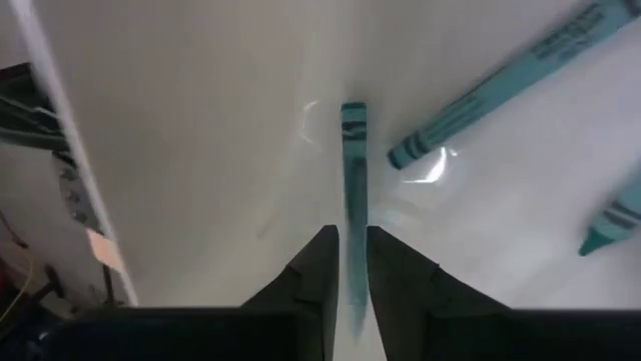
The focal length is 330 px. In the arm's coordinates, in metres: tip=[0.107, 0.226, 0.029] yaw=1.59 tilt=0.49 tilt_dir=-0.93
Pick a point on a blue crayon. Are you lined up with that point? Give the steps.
Blue crayon: pixel (519, 68)
Spot straight below the gripper: (380, 184)
Gap right in the picture ≈ 0.036 m
Gap up in the picture ≈ 0.052 m
Picture right, in the arm's axes = (cos(yaw), sin(yaw)) = (cos(1.59), sin(1.59)) = (-0.019, 1.000)
Picture up, in the arm's axes = (-sin(yaw), cos(yaw)) = (-1.000, -0.019)
Move = gap right × picture right + gap up × picture up = 0.036 × (-0.019, 1.000) + 0.052 × (-1.000, -0.019) = (-0.053, 0.035) m
Goal = tip + move = (0.107, 0.226) + (-0.053, 0.035) = (0.054, 0.261) m
Distance to move = √((-0.053)² + 0.035²) = 0.064 m
Lined up (within 0.02 m)? 0.064 ≥ 0.02, so no
